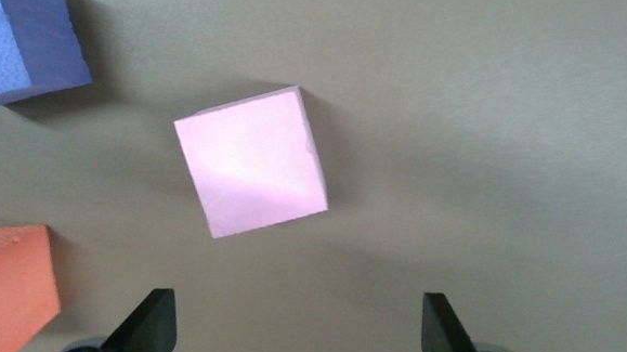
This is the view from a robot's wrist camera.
For the pink block at (x=249, y=150), is its width over 10 cm? Reply YES or NO.
Answer: NO
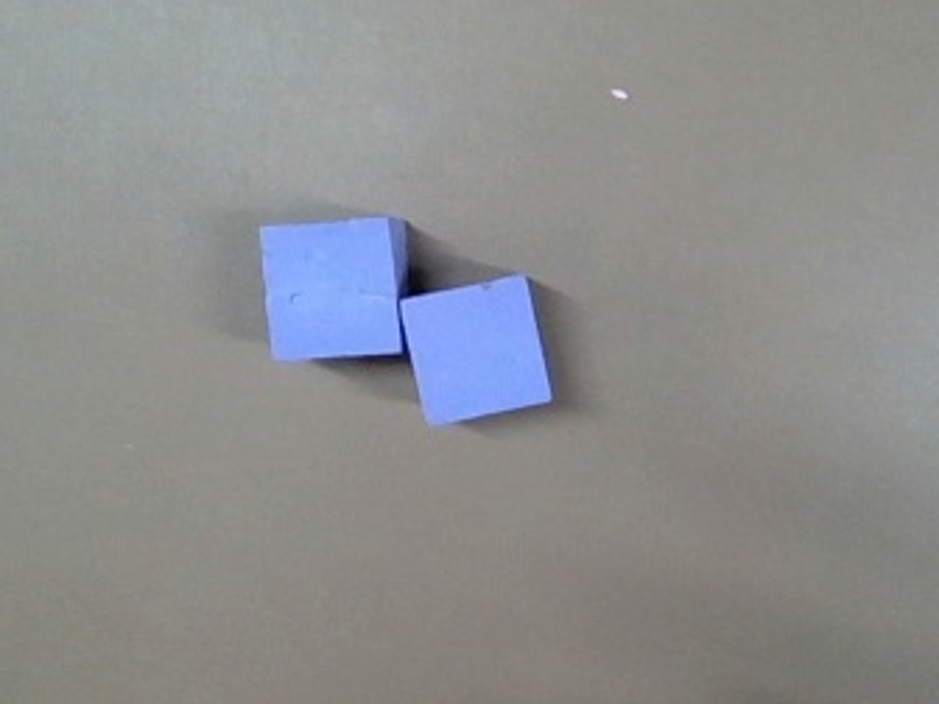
For the light blue block at (x=336, y=275), is its width over 4 cm? Reply YES or NO.
Answer: YES
